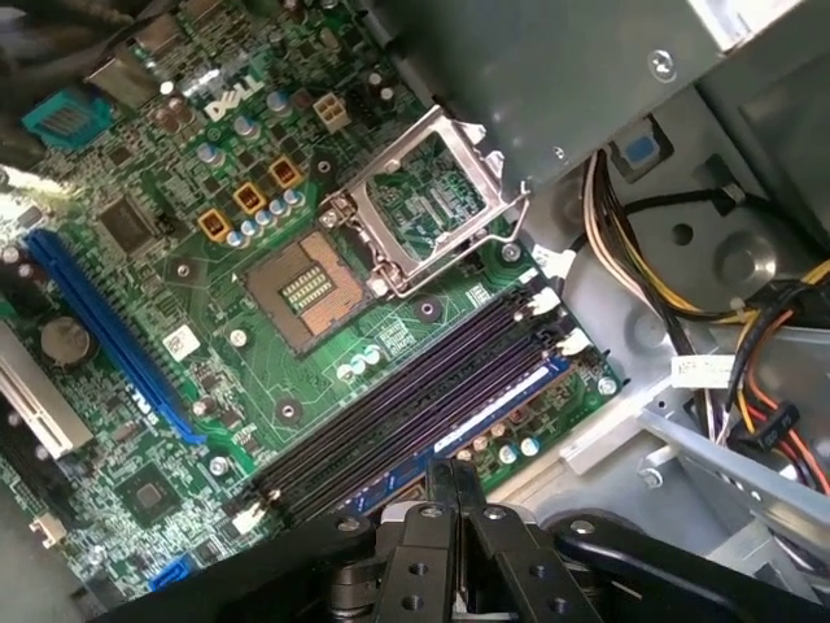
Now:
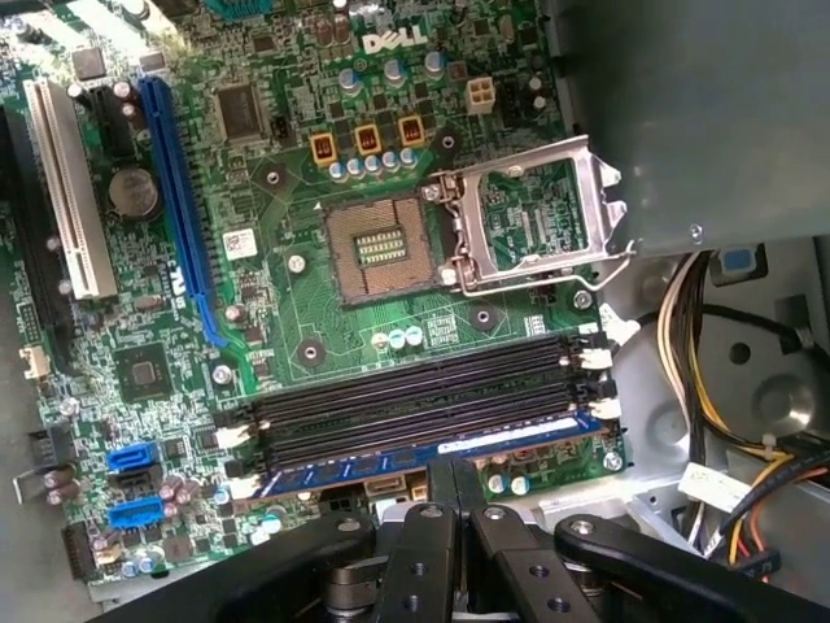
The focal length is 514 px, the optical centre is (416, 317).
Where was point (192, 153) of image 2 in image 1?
[103, 282]
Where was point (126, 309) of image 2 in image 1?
[108, 446]
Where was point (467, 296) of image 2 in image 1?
[403, 297]
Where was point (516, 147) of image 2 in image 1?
[388, 142]
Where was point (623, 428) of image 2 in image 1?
[604, 352]
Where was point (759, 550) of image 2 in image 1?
[774, 409]
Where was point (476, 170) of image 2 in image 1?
[358, 181]
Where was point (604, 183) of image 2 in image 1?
[474, 141]
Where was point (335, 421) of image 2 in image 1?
[337, 462]
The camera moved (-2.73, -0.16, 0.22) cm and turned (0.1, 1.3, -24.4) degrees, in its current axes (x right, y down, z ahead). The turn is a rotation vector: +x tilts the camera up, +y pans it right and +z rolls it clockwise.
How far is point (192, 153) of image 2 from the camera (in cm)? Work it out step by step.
In image 1: (103, 282)
Lens distortion: small
Without the rotation = (103, 282) rotated by (-0.1, -1.3, 24.4) degrees = (130, 152)
Shift in x = 130 − 192 = -62 px
Pixels from centre = 130 − 416 = -286 px
Depth = (focal length × move right − pixels from centre × move ahead) / shift = (514 × (-2.73) − (-286) × 0.22) / (-62) = (-1403.22 − (-62.92)) / (-62) = -1340.3 / (-62) = 21.6 cm
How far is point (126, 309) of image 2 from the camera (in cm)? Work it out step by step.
In image 1: (108, 446)
Lens distortion: small
Without the rotation = (108, 446) rotated by (-0.1, -1.3, 24.4) degrees = (66, 306)
Shift in x = 66 − 126 = -60 px
Pixels from centre = 66 − 416 = -350 px
Depth = (focal length × move right − pixels from centre × move ahead) / shift = (514 × (-2.73) − (-350) × 0.22) / (-60) = (-1403.22 − (-77)) / (-60) = -1326.22 / (-60) = 22.1 cm
